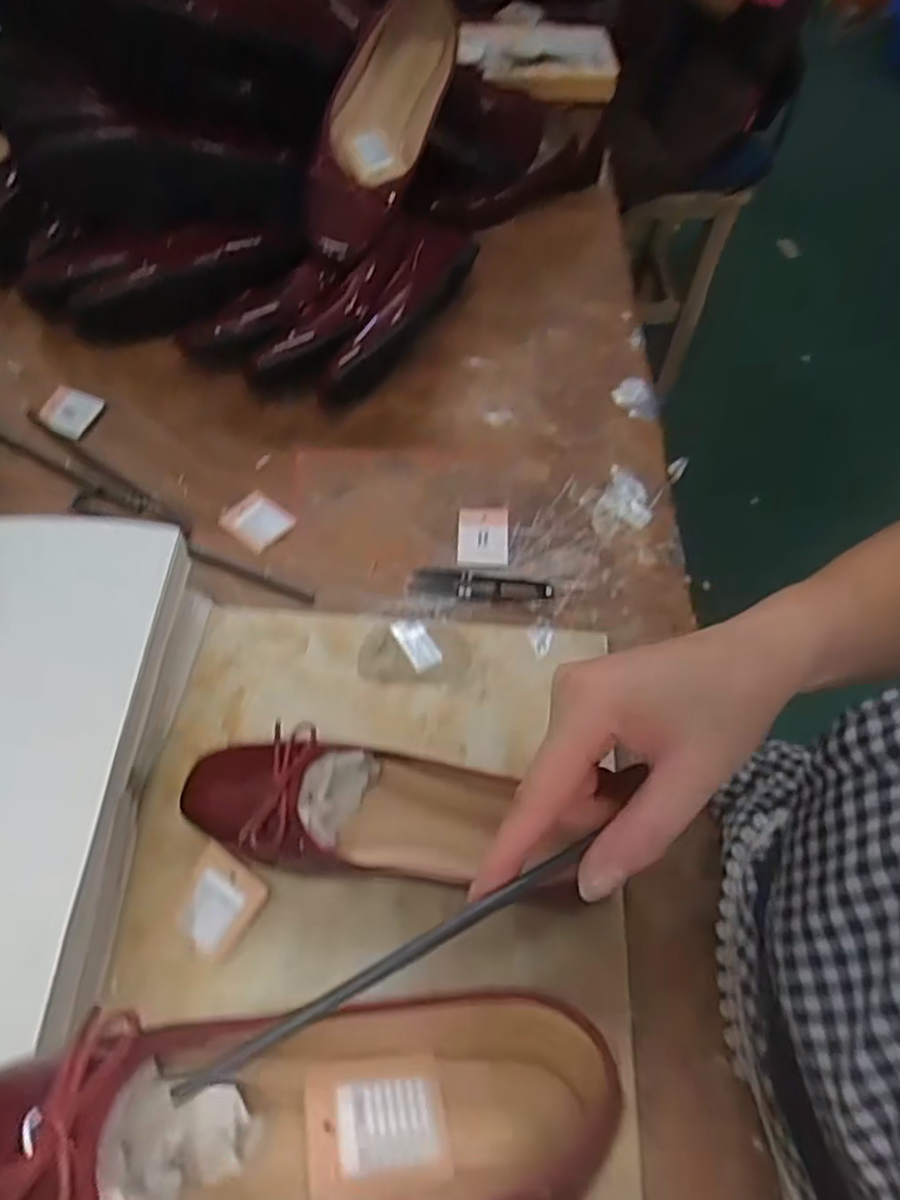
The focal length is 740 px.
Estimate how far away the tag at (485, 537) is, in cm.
56.6
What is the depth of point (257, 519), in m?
0.571
